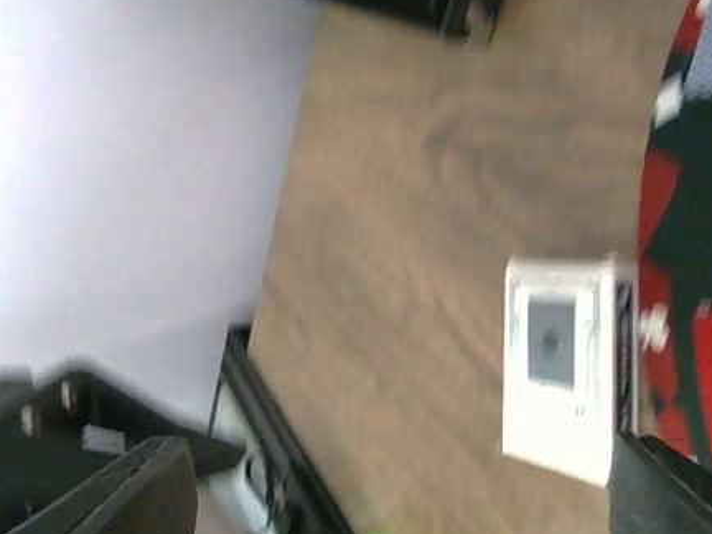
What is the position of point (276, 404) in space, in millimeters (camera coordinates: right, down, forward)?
(-73, 127, 604)

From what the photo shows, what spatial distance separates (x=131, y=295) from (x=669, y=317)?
1.749ft

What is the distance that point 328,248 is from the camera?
0.521m

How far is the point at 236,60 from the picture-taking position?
59.1 centimetres

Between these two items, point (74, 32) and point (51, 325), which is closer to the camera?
point (74, 32)

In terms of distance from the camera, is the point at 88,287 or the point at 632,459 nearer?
the point at 632,459

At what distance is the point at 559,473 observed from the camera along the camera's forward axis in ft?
1.005

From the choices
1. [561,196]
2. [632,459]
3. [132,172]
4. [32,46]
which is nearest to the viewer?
[632,459]

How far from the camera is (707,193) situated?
0.240m

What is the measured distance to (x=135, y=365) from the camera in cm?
69.5

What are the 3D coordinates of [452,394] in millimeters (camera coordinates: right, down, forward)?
(57, 75, 379)

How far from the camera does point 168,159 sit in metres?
0.606

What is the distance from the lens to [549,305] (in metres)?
0.288

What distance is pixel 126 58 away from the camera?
54.9cm

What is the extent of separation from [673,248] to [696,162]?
1.39 inches

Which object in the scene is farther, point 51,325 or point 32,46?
point 51,325

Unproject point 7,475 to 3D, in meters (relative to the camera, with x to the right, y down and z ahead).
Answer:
(-0.096, 0.057, 0.184)

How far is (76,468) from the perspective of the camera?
188 millimetres

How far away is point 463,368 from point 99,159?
1.278ft

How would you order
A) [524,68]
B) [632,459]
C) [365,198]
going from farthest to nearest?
[365,198], [524,68], [632,459]

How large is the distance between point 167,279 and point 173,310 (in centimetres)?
3.8

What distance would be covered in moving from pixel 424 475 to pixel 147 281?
375 millimetres

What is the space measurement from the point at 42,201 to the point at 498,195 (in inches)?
16.55
